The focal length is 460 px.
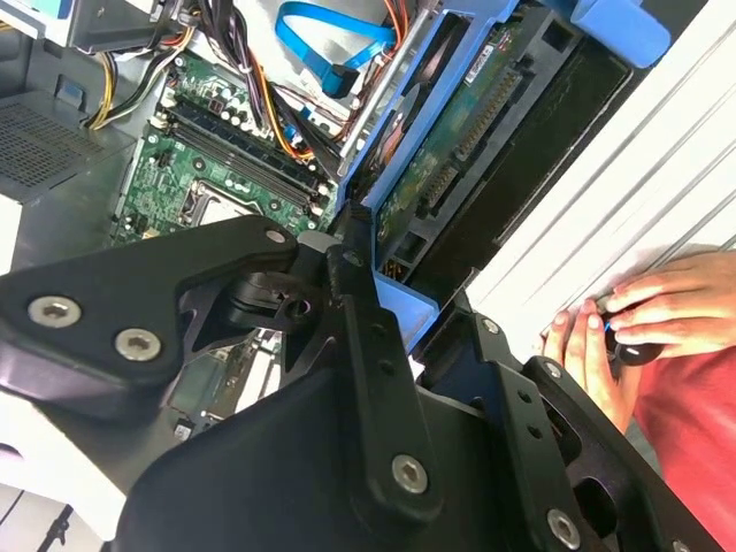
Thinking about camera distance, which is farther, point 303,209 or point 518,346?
point 518,346

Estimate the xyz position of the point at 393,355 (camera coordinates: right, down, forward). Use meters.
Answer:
(0.005, 0.016, 0.088)

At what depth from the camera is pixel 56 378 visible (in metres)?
0.06

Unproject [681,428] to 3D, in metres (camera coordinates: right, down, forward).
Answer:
(0.417, 0.206, 0.596)

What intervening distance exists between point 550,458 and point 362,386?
0.04 m

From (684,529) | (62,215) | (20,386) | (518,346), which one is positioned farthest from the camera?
(518,346)

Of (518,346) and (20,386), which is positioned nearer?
(20,386)

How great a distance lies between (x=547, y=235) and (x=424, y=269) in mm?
356

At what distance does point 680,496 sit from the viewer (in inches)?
23.10

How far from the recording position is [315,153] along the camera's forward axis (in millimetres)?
341

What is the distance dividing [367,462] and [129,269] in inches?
2.07

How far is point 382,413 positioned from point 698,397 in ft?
2.22

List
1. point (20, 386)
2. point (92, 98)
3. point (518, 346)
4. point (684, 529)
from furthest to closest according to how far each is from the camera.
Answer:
1. point (518, 346)
2. point (92, 98)
3. point (684, 529)
4. point (20, 386)

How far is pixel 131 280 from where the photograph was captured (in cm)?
7.8

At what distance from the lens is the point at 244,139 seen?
389mm

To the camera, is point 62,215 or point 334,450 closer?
point 334,450

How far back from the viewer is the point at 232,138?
38.7 centimetres

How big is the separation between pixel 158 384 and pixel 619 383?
1.743ft

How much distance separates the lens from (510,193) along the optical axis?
0.12 meters

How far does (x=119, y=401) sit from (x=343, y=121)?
0.31 meters

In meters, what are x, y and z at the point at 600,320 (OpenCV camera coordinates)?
(0.241, 0.049, 0.466)

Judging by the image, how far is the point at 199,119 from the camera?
381 mm

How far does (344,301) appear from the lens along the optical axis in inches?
3.80
